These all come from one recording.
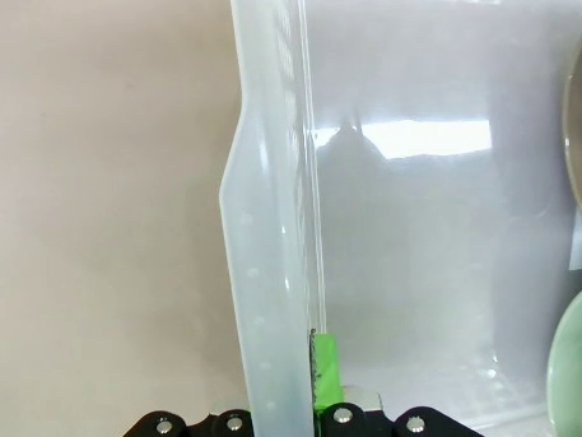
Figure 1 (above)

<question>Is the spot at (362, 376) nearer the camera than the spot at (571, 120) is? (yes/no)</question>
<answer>no</answer>
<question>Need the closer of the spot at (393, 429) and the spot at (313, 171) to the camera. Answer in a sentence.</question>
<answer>The spot at (393, 429) is the nearer one.</answer>
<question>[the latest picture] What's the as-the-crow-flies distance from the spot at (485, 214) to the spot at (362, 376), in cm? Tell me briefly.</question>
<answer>roughly 8.1 centimetres</answer>
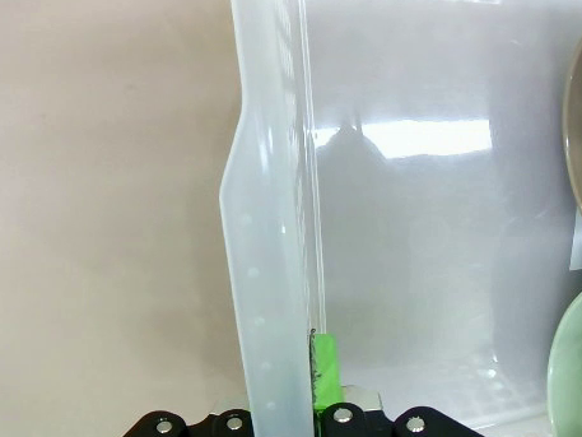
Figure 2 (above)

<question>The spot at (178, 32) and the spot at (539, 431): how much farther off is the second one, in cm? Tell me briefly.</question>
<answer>4.9 centimetres behind.</answer>
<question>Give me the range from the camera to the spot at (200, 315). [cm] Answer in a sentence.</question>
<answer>I'd estimate 17.5 centimetres.</answer>
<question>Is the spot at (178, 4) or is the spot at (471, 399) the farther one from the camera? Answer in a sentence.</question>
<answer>It would be the spot at (471, 399).</answer>
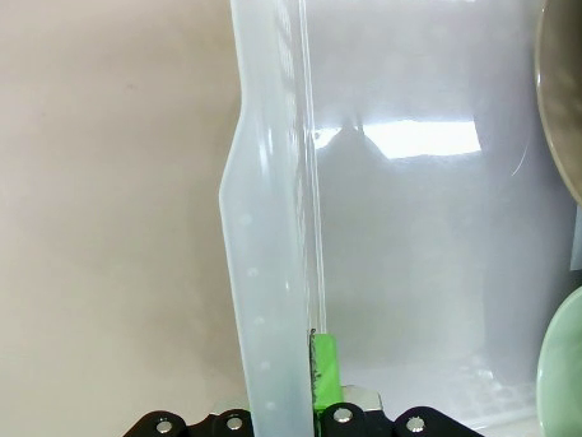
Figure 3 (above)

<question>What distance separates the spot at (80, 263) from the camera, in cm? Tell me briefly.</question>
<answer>Roughly 16.6 centimetres.</answer>
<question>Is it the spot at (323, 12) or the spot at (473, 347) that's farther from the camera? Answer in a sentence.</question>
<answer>The spot at (473, 347) is deeper.</answer>
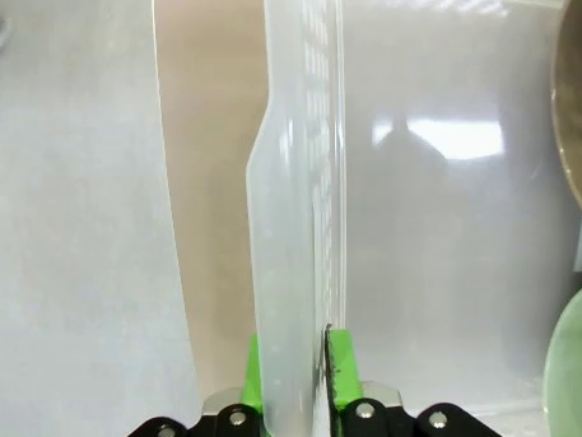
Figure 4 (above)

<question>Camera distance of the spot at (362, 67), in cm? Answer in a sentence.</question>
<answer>The spot at (362, 67) sits about 17.4 centimetres away.</answer>
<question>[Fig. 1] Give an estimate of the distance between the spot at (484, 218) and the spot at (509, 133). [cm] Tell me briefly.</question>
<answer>Estimated: 3.4 centimetres.</answer>
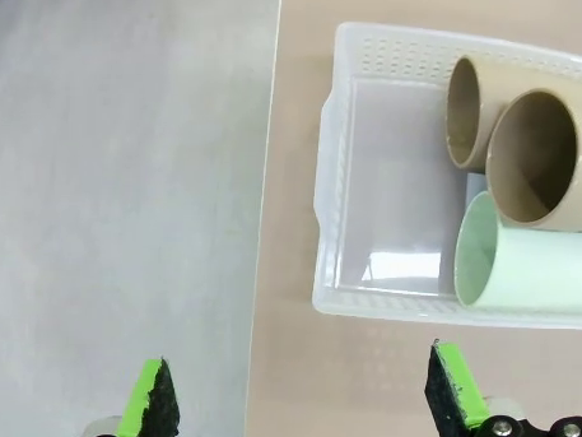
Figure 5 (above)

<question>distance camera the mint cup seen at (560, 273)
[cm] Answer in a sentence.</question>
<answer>That's 27.3 centimetres.</answer>
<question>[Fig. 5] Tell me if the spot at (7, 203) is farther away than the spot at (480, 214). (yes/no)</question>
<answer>yes</answer>
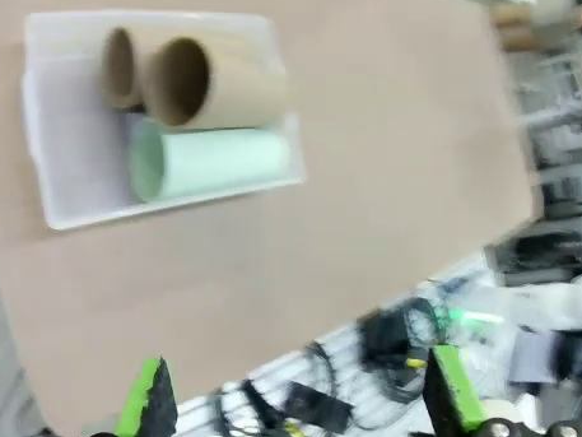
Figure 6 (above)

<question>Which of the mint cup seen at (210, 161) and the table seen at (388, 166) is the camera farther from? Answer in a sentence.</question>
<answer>The table is deeper.</answer>
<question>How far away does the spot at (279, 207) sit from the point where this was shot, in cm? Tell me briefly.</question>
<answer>Approximately 65.1 centimetres.</answer>
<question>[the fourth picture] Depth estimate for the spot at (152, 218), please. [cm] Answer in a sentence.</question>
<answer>The camera is 82.8 centimetres from the spot at (152, 218).</answer>
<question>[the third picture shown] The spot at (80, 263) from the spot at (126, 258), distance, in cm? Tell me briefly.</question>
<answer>About 1.9 centimetres, straight-line.</answer>
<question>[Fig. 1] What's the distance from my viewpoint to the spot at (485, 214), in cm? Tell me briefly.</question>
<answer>About 16.7 centimetres.</answer>
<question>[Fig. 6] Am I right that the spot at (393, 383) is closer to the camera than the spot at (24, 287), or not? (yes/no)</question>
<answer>no</answer>
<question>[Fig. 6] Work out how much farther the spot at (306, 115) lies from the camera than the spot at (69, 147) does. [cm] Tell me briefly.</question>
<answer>Roughly 27.3 centimetres.</answer>
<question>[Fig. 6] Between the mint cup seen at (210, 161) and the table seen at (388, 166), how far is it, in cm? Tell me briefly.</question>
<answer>Just about 48.4 centimetres.</answer>
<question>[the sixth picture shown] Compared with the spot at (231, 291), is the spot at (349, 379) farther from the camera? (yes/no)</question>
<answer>yes</answer>
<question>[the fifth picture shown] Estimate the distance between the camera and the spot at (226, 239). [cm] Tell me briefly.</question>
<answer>117.9 centimetres from the camera.</answer>
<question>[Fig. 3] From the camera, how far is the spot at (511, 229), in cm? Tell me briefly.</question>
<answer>Looks like 17.7 centimetres.</answer>
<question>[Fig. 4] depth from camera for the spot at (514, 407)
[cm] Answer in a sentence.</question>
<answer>Its depth is about 21.1 centimetres.</answer>
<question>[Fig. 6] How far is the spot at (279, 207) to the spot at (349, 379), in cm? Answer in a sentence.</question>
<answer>I get 41.6 centimetres.</answer>
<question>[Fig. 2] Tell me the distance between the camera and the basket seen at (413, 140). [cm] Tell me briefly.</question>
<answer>Maybe 16.1 centimetres.</answer>
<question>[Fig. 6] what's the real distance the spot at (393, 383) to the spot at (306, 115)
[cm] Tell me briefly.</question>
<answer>approx 59.6 centimetres</answer>
